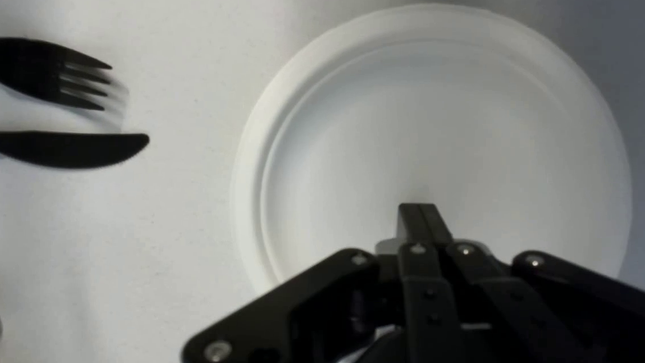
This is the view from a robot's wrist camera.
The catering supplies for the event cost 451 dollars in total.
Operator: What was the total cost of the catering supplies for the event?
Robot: The catering supplies cost 451 dollars in total.
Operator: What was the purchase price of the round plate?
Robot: The photo does not reveal this.
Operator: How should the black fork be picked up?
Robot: By the handle, avoiding the tines.
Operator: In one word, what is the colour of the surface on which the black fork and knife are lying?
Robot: White
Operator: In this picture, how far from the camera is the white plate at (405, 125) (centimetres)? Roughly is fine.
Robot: 17
